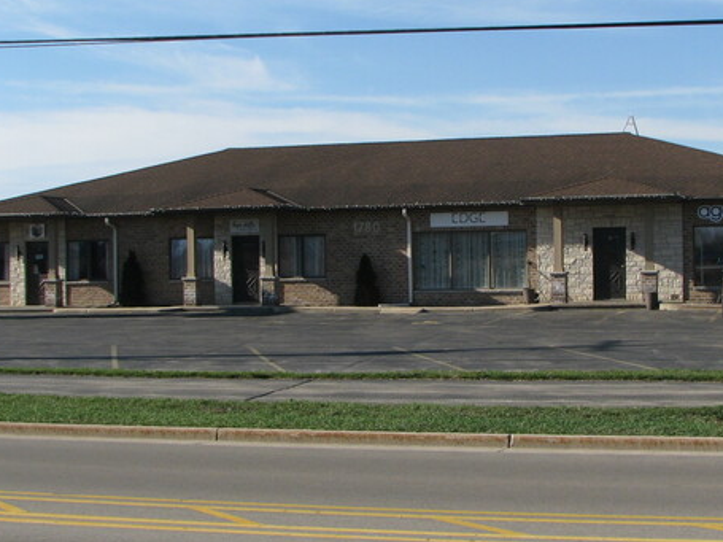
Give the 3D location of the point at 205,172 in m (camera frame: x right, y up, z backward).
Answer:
(-5.90, 3.75, -42.19)

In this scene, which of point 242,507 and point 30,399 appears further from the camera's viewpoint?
point 30,399

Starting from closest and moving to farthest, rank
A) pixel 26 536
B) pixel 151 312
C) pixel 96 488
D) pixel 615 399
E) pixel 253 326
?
pixel 26 536, pixel 96 488, pixel 615 399, pixel 253 326, pixel 151 312

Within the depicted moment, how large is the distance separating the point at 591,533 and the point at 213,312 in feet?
91.6

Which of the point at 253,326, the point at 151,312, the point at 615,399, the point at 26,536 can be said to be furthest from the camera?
the point at 151,312

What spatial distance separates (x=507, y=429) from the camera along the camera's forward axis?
12.5m

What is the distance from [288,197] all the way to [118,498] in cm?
2831

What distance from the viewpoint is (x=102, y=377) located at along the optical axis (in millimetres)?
19424

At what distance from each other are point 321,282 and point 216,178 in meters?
7.06

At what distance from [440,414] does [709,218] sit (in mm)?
22302

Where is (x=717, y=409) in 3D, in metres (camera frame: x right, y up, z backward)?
(4.34, -1.69, -13.26)

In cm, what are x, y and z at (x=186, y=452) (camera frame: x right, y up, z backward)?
(-193, -200, -1240)

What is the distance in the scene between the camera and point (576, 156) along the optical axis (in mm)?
38593

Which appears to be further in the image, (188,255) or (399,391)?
(188,255)

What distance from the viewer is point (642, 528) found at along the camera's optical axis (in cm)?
822

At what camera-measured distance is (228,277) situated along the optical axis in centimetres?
3712

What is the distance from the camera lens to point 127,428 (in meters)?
13.6

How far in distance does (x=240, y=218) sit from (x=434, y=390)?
836 inches

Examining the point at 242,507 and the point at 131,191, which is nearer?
the point at 242,507

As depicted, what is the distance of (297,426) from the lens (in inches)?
517

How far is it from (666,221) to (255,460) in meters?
24.4

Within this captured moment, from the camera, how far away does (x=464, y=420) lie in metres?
13.1

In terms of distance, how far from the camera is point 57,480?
1077 centimetres
